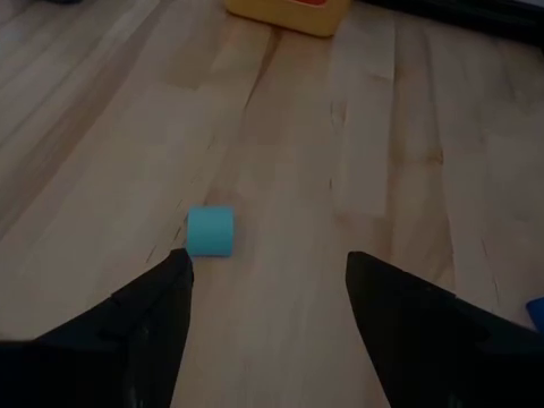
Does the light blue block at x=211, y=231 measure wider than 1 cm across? yes
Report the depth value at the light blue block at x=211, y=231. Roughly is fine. approx. 23 cm
